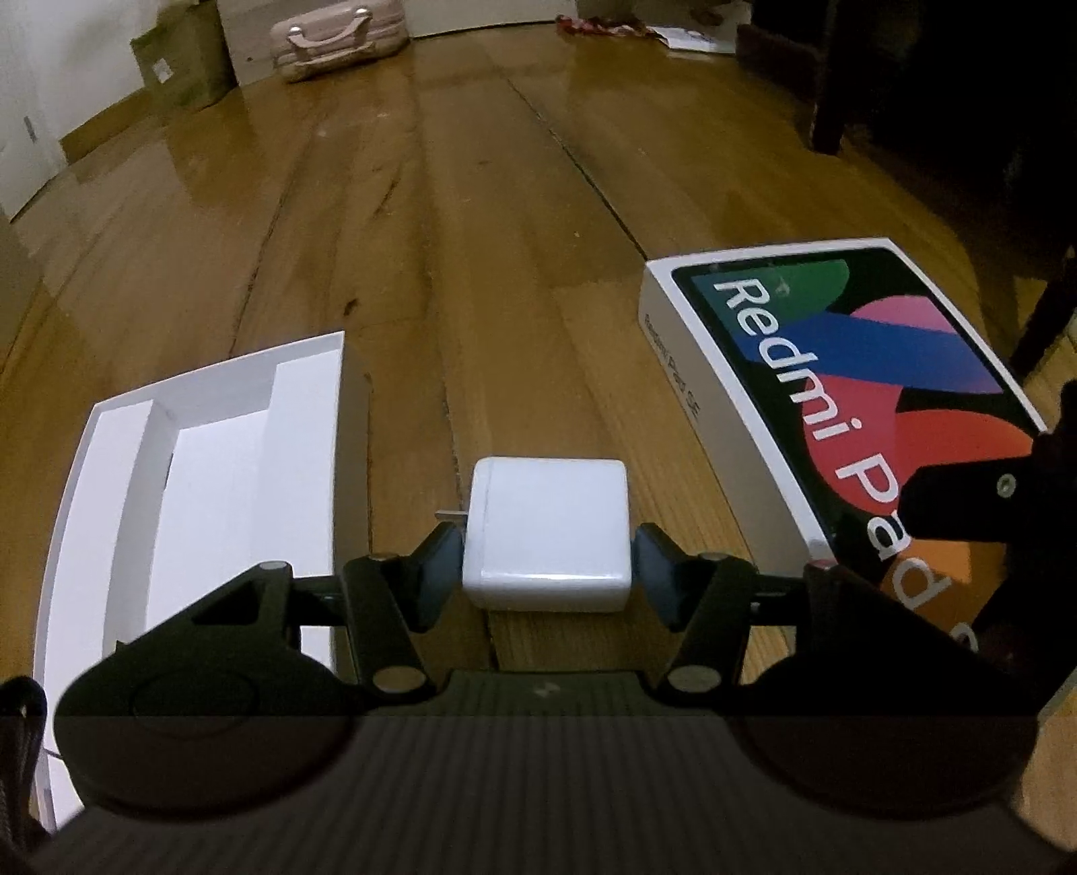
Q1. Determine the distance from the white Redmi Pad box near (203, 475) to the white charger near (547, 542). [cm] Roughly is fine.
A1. 18 cm

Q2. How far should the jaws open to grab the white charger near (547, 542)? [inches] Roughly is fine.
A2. 2 in

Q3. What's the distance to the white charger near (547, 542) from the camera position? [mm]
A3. 146 mm

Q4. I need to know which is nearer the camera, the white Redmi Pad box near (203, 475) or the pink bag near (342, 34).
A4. the white Redmi Pad box

